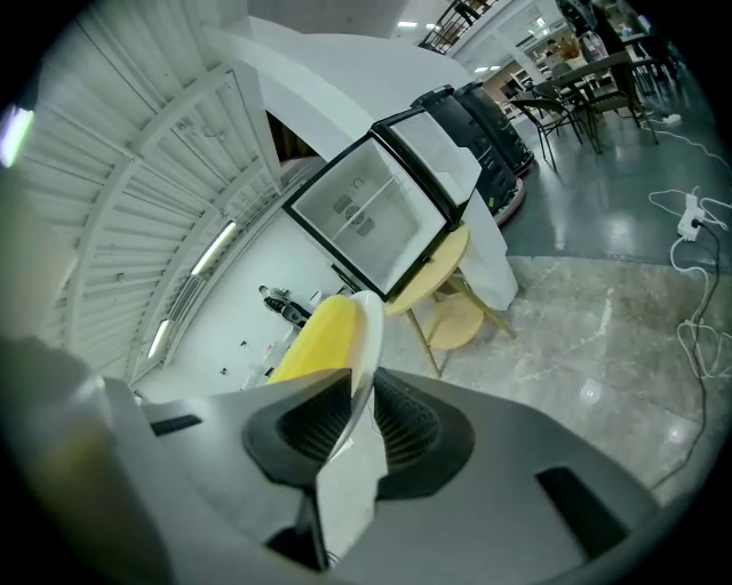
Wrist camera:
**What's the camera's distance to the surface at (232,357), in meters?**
3.560 m

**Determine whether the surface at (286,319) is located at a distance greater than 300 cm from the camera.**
Yes

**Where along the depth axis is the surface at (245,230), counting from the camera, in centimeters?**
332.8 cm

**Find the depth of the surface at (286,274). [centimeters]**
361.5 cm

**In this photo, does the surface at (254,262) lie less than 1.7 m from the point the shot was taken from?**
No

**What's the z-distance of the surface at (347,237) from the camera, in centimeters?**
74.7 cm

